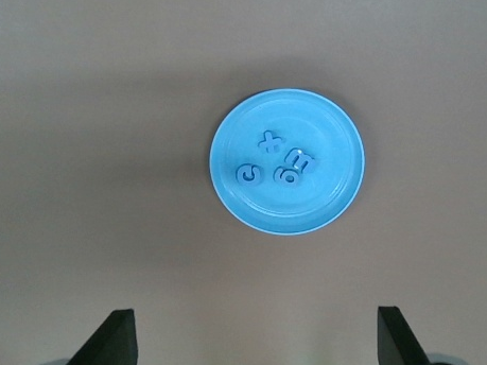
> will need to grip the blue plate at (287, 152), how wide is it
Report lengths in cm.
19.6 centimetres
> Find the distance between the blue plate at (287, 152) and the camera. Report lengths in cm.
53.8 centimetres
